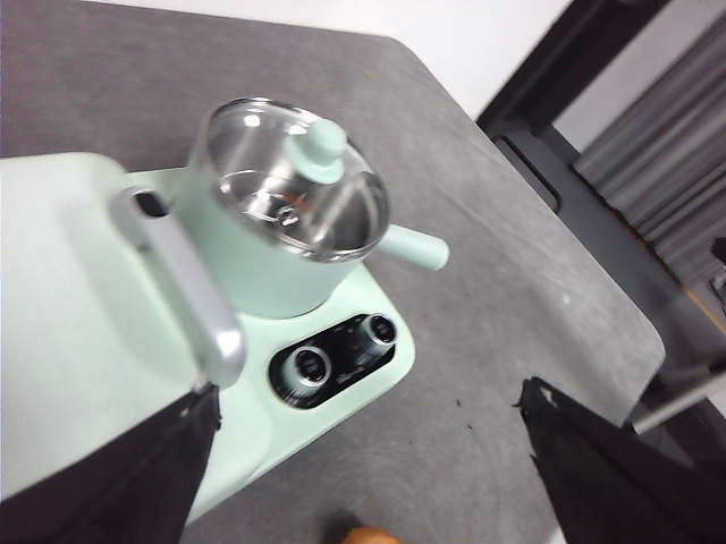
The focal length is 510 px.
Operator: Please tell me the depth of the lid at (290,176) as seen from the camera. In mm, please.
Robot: 381 mm
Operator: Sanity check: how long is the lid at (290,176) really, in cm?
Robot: 15.5 cm
